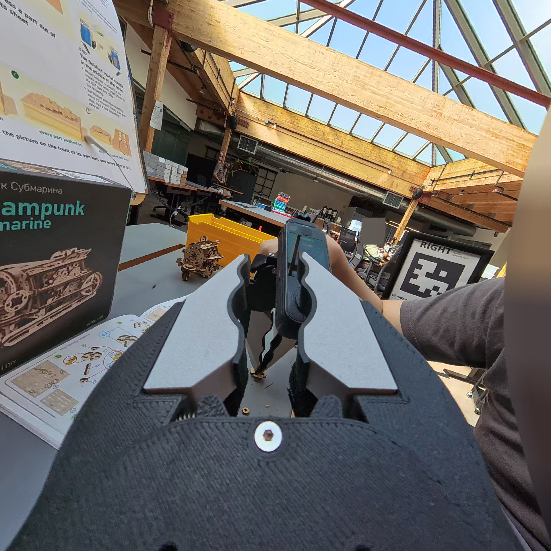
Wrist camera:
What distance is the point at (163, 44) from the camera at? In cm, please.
350.6cm
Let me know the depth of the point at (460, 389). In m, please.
2.056m
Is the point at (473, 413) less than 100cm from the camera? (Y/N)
N
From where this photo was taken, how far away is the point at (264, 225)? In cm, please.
193.0cm
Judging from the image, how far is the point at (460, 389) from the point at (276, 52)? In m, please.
4.945m
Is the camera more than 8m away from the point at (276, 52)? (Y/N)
N
